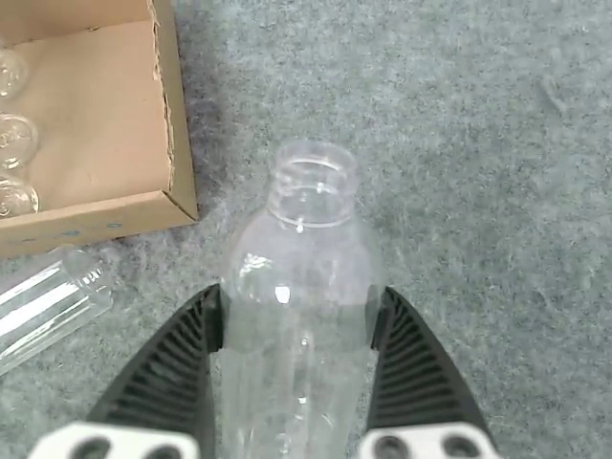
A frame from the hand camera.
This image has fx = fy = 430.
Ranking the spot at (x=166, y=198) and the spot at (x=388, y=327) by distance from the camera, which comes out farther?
Of the spot at (x=166, y=198) and the spot at (x=388, y=327), the one farther from the camera is the spot at (x=166, y=198).
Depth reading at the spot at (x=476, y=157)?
Relative to the camera, the spot at (x=476, y=157) sits at a depth of 0.246 m.
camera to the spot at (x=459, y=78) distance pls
The camera sees the spot at (x=459, y=78) at a depth of 0.256 m.
